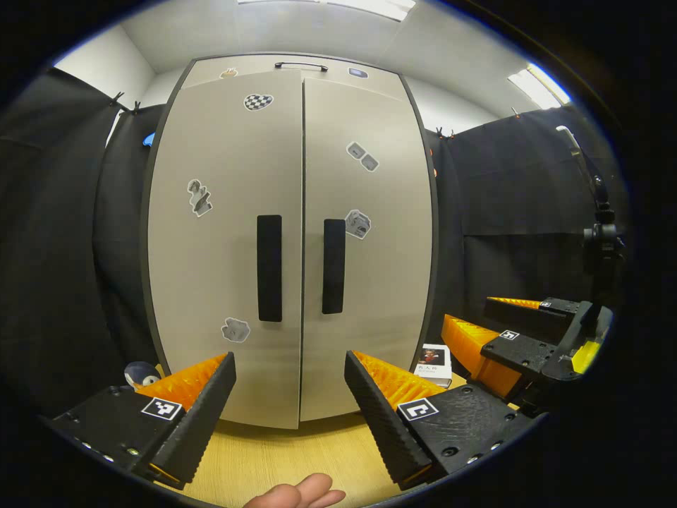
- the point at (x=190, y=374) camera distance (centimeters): 9.3
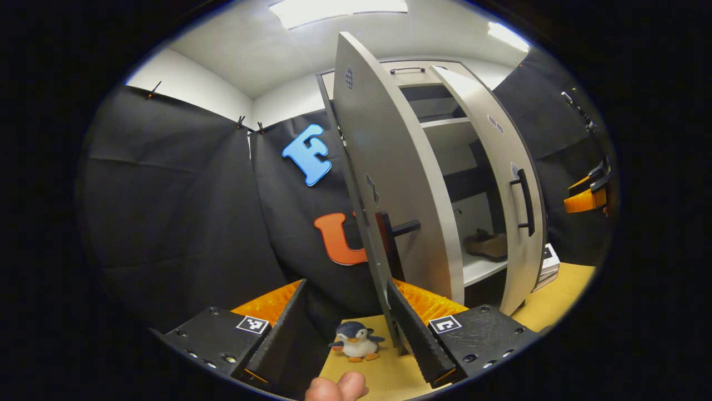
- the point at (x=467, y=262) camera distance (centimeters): 43.0
